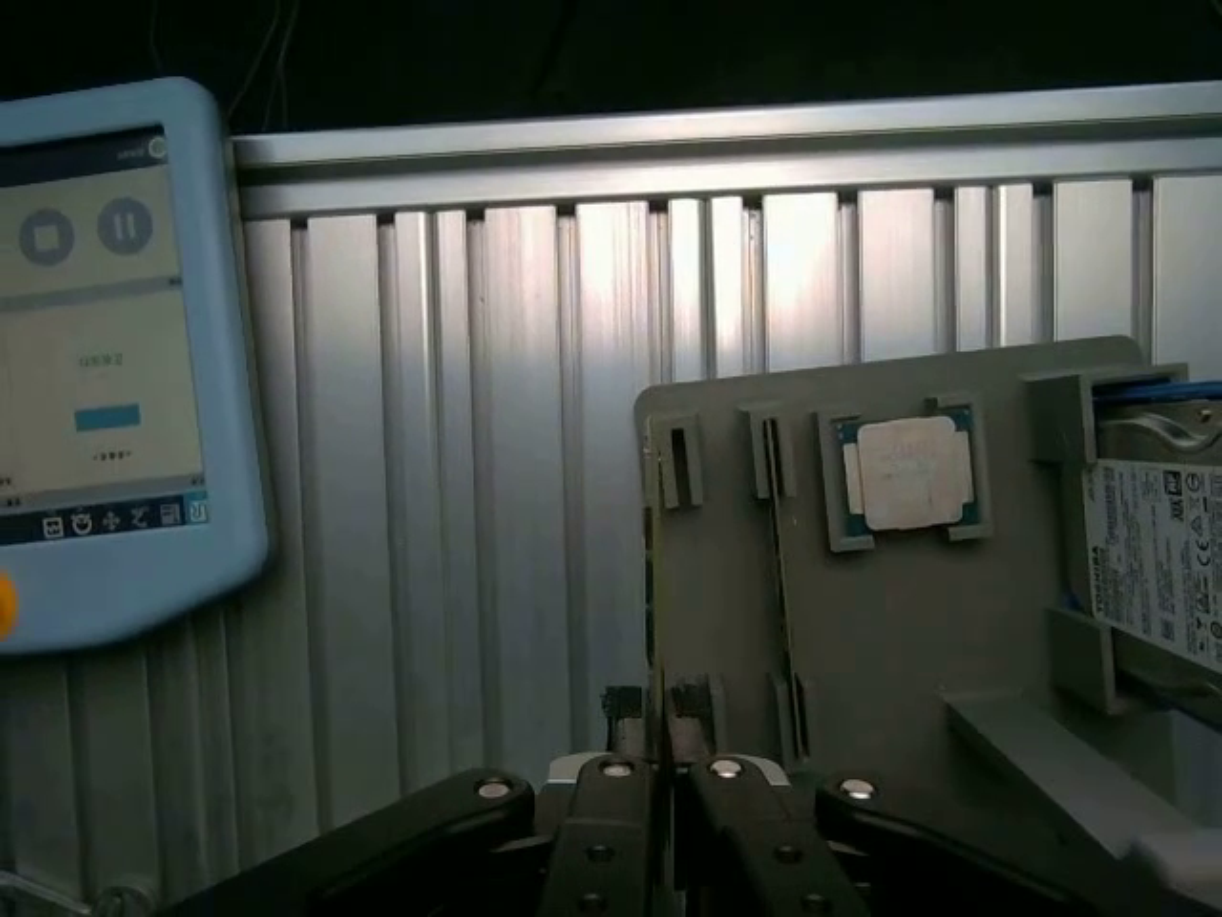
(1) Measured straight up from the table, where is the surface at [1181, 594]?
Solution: 81 mm
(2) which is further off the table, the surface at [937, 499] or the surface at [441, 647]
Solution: the surface at [937, 499]
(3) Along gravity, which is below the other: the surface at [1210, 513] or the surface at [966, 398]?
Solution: the surface at [966, 398]
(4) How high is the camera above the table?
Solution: 324 mm
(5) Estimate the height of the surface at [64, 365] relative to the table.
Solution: 30 mm
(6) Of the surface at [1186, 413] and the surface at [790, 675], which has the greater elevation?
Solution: the surface at [1186, 413]
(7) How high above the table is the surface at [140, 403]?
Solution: 31 mm
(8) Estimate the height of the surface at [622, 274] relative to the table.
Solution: 0 mm
